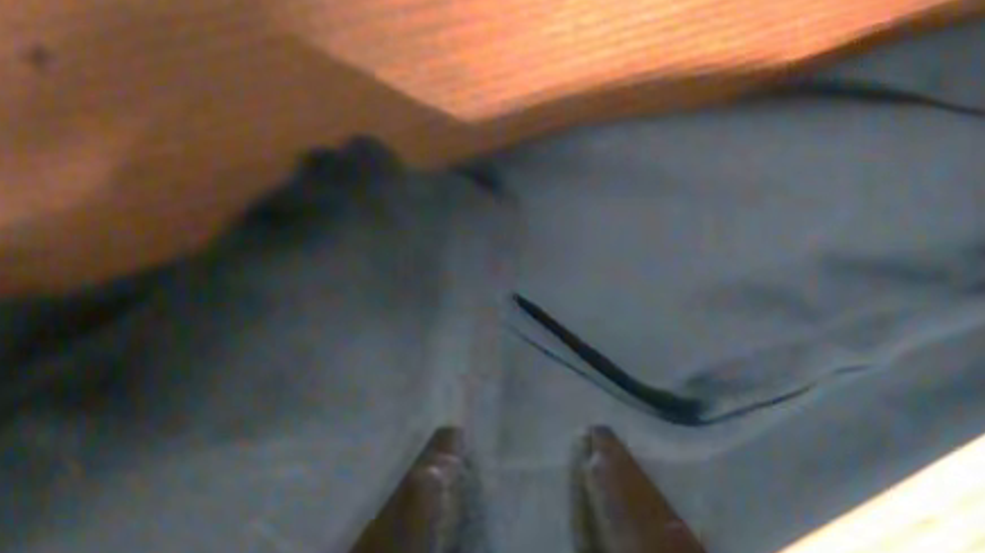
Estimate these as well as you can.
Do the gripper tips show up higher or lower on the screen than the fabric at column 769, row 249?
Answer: lower
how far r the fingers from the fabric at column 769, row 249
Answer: 17.5cm
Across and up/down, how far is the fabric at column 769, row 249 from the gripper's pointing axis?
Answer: right: 8.3cm and down: 5.0cm
